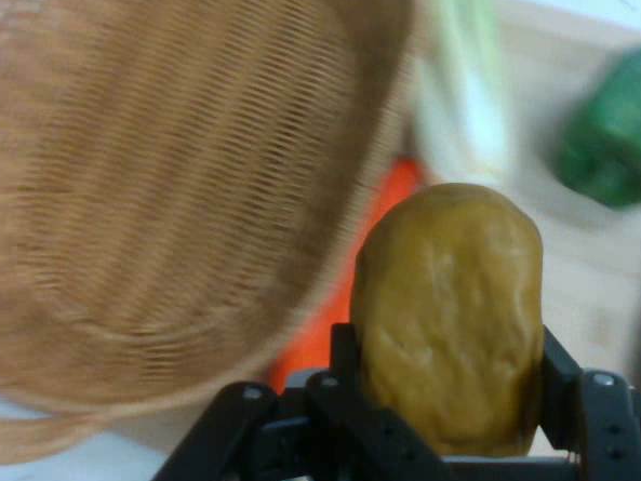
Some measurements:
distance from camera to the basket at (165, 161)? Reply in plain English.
404 millimetres, roughly.
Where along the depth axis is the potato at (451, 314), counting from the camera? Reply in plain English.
About 148 millimetres from the camera.
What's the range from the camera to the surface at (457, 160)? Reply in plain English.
Depth: 372 millimetres.
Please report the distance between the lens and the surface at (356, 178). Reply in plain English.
Somewhere near 350 millimetres.
